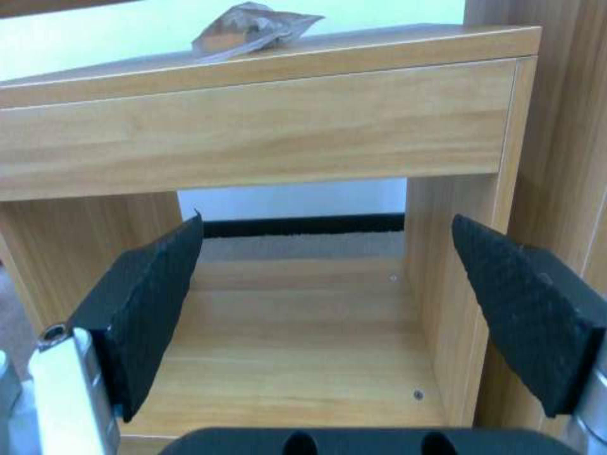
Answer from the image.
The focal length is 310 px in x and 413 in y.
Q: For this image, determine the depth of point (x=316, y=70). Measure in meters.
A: about 0.266 m
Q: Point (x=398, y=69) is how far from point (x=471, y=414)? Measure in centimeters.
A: about 35.3 cm
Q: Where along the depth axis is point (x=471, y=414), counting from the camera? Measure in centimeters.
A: about 40.4 cm
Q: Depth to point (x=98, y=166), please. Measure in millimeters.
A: about 319 mm
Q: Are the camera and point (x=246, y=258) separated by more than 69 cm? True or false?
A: true
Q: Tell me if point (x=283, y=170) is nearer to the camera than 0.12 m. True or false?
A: false
